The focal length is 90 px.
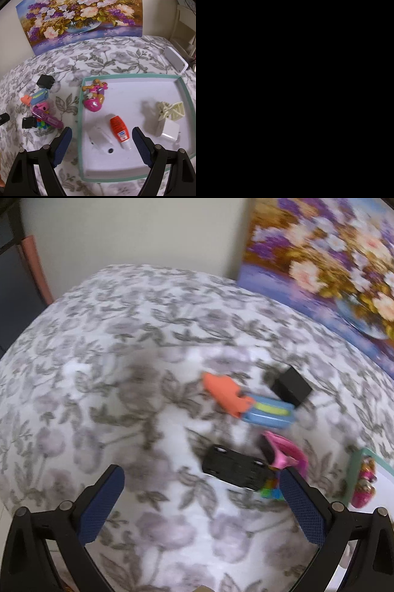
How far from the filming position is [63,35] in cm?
35.3

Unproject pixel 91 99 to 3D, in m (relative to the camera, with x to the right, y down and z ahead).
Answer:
(-0.013, 0.002, 0.185)

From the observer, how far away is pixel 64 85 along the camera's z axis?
0.871ft

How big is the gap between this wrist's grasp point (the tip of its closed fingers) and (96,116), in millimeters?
80

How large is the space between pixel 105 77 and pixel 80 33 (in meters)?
0.303

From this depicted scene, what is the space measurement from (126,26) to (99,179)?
54.4 centimetres

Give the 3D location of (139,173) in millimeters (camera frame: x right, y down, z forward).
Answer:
(85, 158, 131)

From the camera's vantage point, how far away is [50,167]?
46mm

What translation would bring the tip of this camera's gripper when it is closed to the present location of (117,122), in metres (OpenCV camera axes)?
(0.033, 0.003, 0.045)

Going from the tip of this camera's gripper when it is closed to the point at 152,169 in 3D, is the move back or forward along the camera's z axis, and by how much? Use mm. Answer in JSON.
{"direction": "back", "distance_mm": 85}

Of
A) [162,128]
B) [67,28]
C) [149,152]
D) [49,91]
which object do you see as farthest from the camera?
[67,28]

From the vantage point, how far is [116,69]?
26.1cm

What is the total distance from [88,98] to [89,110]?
3.5 centimetres

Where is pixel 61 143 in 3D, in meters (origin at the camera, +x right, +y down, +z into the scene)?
(-0.036, 0.044, 0.077)

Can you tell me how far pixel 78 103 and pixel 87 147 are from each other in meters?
0.109

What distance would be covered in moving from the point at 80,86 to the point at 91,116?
0.094m

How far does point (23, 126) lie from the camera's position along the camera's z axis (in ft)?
0.645

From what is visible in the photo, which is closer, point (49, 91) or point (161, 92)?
point (161, 92)

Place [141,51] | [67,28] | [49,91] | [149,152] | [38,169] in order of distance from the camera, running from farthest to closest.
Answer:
1. [67,28]
2. [141,51]
3. [49,91]
4. [38,169]
5. [149,152]

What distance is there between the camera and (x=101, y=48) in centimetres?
32.2

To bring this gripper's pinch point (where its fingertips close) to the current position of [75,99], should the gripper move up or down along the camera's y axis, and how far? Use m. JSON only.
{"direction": "up", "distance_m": 0.040}

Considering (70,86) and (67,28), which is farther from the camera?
(67,28)

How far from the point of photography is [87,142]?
0.596 feet

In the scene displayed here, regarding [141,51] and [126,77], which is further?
[141,51]

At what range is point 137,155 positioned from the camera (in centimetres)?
15.2

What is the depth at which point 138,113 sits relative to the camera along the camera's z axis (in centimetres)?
19.4

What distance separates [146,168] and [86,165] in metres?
0.129
